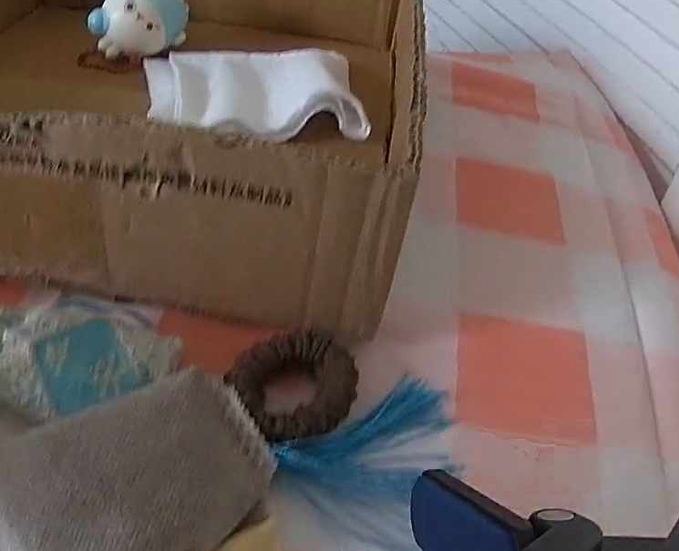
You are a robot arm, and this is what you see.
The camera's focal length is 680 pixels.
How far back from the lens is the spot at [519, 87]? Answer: 415 millimetres
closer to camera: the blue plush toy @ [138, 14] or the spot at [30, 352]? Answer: the spot at [30, 352]
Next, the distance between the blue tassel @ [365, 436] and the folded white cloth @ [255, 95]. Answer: 178 millimetres
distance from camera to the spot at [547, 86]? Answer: 430 millimetres
